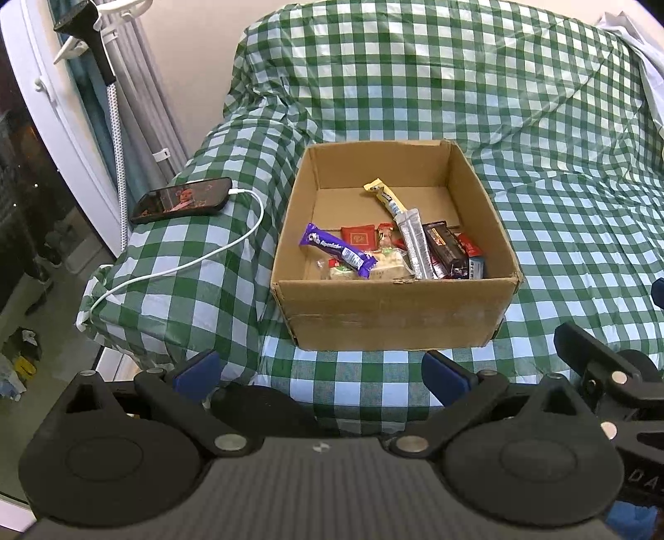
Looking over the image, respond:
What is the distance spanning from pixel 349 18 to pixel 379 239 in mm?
560

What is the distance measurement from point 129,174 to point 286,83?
508 mm

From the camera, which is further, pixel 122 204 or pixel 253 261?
pixel 122 204

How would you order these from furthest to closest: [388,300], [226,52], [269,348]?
1. [226,52]
2. [269,348]
3. [388,300]

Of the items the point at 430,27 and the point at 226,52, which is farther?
the point at 226,52

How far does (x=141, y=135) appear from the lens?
70.1 centimetres

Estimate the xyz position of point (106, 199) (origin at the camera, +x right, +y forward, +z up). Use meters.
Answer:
(-0.778, 0.885, 0.281)

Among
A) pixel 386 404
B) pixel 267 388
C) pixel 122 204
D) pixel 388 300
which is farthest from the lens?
pixel 122 204

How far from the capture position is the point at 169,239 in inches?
14.40

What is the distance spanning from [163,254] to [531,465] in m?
0.393

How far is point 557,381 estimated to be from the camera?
0.075 m

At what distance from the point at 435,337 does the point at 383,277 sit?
11.3 cm

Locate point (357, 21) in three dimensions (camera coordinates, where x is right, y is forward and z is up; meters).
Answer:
(0.083, 0.545, 0.608)

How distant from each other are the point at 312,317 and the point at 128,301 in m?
0.214

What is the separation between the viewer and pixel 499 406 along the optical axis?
0.259 feet

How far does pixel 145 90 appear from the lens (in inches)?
28.78

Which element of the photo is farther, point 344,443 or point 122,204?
point 122,204

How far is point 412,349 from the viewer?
0.386m

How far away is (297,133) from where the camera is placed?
26.19 inches

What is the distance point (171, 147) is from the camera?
2.972 feet

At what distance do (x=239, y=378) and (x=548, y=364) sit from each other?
41.5 centimetres

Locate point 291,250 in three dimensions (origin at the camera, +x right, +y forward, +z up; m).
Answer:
(-0.042, 0.407, 0.035)

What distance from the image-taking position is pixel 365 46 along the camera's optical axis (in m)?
0.582
